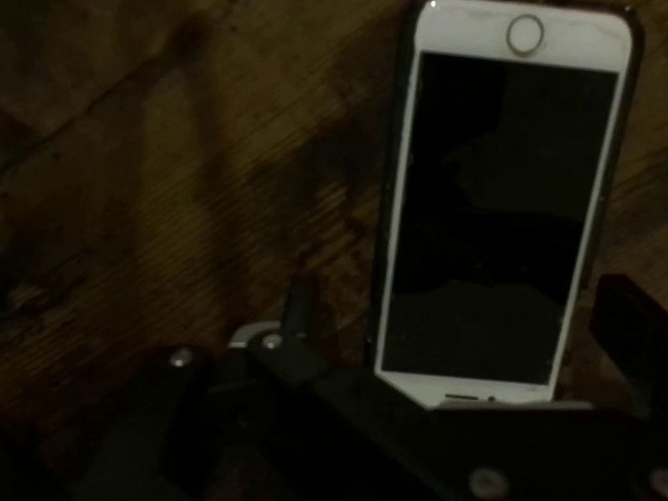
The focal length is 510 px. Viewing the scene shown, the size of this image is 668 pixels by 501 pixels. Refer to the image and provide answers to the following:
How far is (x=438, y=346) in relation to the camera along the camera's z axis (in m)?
0.176

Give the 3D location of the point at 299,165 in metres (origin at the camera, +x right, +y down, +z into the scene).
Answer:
(-0.011, -0.028, 0.168)

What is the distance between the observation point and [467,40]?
0.480 feet

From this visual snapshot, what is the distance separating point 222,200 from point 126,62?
0.165 ft

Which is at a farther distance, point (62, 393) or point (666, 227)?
point (62, 393)

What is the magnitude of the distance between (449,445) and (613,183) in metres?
0.129

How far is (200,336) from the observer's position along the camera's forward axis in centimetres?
18.6

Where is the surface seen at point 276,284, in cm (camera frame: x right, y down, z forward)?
(-2.0, 1.2, 18.0)

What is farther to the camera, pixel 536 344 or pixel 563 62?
pixel 536 344

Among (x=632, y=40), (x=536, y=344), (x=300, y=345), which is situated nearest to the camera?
(x=300, y=345)

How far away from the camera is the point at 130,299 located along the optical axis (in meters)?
0.184

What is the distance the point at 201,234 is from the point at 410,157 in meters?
0.075

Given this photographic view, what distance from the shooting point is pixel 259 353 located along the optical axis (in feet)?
0.366

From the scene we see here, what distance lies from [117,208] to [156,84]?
43 millimetres

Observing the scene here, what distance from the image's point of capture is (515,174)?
158 millimetres

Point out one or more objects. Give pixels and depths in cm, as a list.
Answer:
- phone (500, 223): 16.2 cm

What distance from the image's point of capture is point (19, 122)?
16.8cm

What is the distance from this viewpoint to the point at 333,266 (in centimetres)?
17.7
